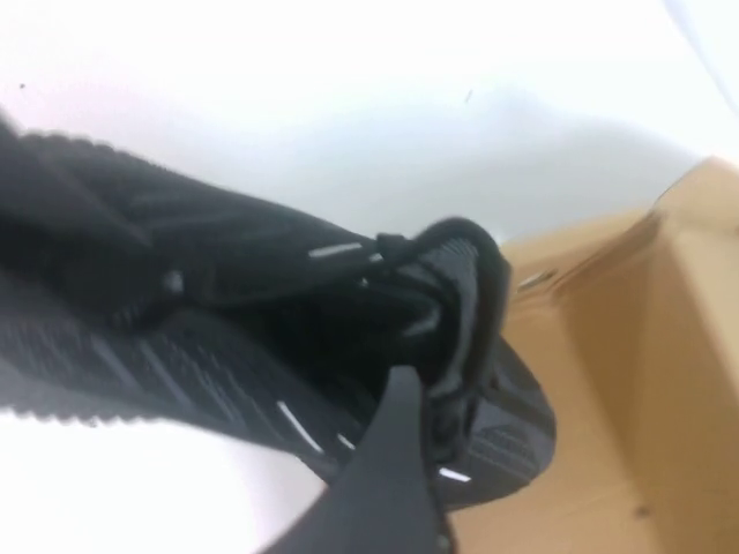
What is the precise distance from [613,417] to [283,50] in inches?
14.16

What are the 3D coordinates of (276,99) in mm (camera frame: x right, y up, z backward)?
(-62, 138, -520)

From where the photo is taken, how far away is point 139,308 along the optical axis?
0.15 meters

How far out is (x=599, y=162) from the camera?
54.7 centimetres

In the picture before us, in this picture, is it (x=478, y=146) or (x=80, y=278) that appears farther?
(x=478, y=146)

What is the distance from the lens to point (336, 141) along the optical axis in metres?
0.52

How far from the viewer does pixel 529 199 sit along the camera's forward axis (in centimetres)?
52.4

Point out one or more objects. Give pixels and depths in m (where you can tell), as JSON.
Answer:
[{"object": "shoe", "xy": [232, 336]}, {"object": "box floor", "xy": [572, 450], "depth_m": 0.458}]

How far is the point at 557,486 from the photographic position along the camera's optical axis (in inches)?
17.64

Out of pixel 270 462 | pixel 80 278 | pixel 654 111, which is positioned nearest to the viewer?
pixel 80 278

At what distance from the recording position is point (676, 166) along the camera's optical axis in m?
0.56

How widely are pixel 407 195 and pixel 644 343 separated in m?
0.19

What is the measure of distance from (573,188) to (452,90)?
0.12m

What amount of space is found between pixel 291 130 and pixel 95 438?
0.821 ft

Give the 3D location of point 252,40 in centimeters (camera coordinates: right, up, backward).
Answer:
(-8.2, 18.7, -53.5)

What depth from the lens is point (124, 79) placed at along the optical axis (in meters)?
0.51

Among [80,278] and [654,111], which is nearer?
[80,278]

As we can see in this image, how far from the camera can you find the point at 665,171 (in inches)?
21.80
